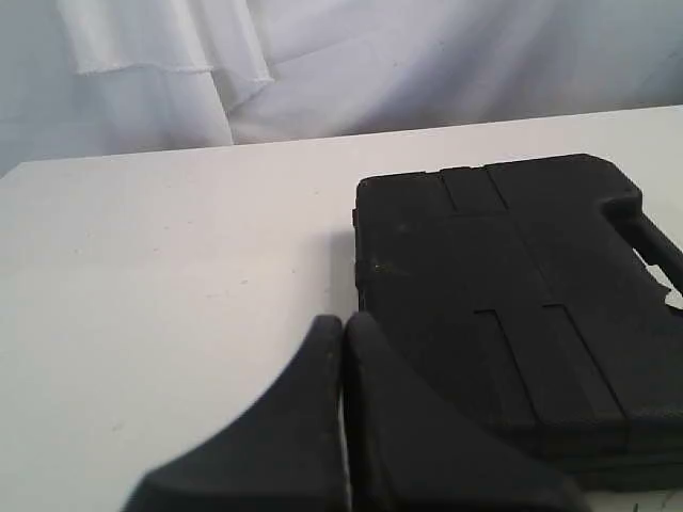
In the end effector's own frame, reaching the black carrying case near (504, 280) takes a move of 9.8 cm right, 6.8 cm down and 18.9 cm forward.
